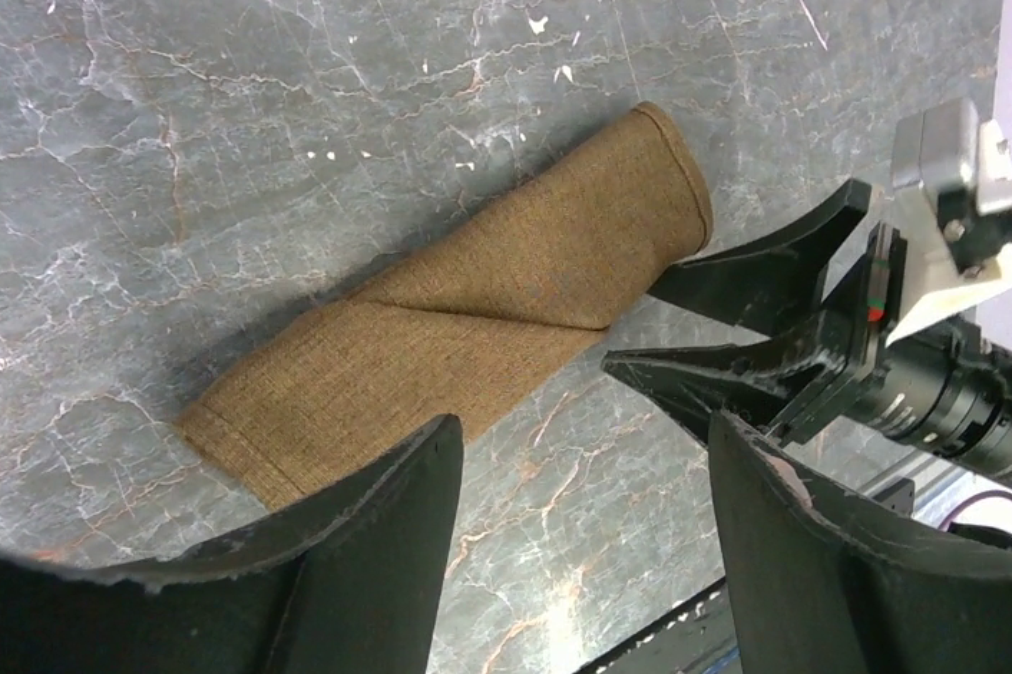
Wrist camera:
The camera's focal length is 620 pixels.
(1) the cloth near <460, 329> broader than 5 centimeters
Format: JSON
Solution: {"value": true}
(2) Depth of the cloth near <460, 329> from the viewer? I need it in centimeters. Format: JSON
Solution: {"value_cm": 25.1}
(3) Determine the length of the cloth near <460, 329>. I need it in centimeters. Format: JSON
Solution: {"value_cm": 24.8}
